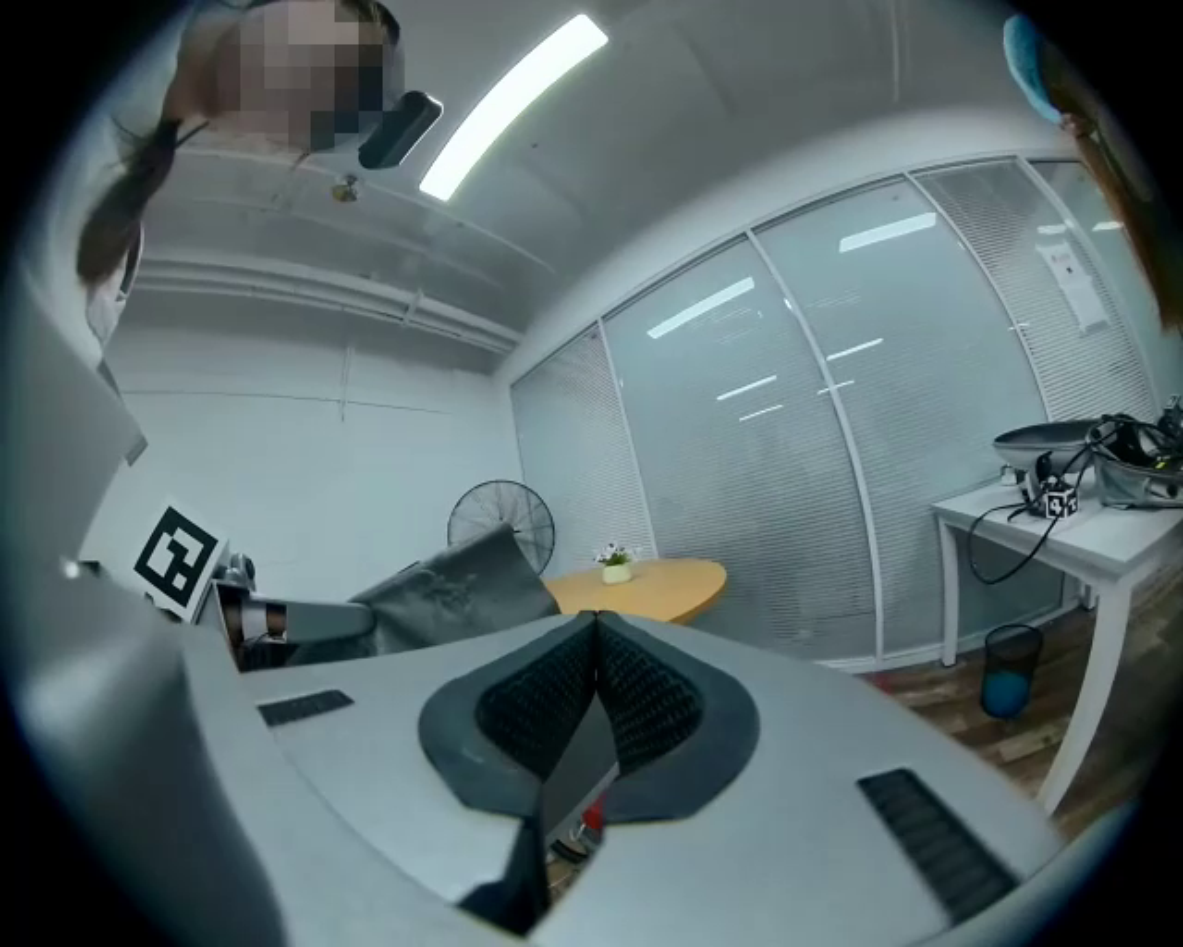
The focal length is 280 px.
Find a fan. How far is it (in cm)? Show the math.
Position in the image: (490, 504)
Edge pixels: (457, 505), (554, 536)
Apparent span = sqrt((554 - 457)**2 + (536 - 505)**2) = 102 px
Actual span ~ 75.7 cm
Depth = focal length * actual span / apparent span = 280 * 75.7 / 102 = 207.8 cm
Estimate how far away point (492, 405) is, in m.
2.49
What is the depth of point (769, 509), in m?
1.20
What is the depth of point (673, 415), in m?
1.51
